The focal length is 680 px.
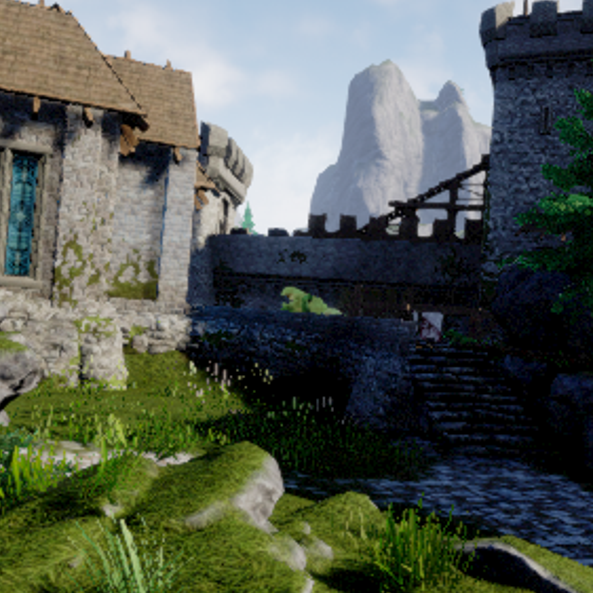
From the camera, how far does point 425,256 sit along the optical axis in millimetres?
41486

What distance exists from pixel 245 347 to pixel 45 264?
6.17 metres

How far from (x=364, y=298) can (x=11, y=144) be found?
27.3 m

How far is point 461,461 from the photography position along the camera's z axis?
1291 cm

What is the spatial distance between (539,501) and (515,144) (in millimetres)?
31409

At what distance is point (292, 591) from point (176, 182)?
19.9m

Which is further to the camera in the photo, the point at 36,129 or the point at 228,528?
the point at 36,129

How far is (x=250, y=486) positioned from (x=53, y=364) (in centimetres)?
1358

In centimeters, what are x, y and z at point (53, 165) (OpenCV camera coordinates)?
(-678, -364, 1873)

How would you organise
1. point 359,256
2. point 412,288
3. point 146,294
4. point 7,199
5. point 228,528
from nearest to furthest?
point 228,528
point 7,199
point 146,294
point 412,288
point 359,256

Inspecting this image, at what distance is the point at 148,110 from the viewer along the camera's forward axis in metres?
23.0

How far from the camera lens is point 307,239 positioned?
43.6 m

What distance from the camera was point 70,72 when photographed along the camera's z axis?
1904cm

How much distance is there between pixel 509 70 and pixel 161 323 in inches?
1084

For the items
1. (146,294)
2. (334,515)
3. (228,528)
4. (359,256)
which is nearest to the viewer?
(228,528)

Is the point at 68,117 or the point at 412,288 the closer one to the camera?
the point at 68,117

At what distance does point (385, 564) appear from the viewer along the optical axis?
5578mm

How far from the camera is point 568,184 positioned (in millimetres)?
19581

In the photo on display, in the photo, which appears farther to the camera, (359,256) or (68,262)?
(359,256)

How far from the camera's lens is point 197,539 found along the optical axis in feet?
16.9

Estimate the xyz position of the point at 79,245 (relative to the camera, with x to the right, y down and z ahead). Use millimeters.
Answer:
(-6104, -1413, 18814)

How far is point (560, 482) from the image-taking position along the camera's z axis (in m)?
11.8

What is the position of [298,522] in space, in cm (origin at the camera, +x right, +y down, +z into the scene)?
(2, 246, 733)
